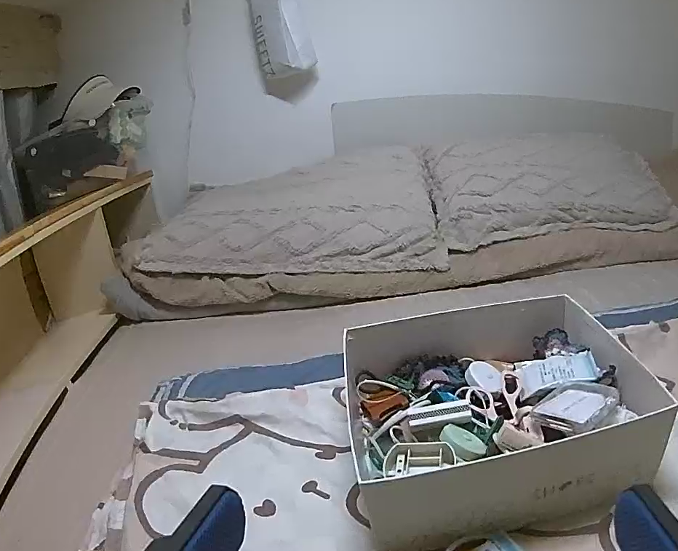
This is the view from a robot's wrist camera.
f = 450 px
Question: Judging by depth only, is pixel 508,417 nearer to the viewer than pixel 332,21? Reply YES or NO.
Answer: YES

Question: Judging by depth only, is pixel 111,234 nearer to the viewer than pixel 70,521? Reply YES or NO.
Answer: NO

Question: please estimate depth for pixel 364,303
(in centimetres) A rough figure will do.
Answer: 94

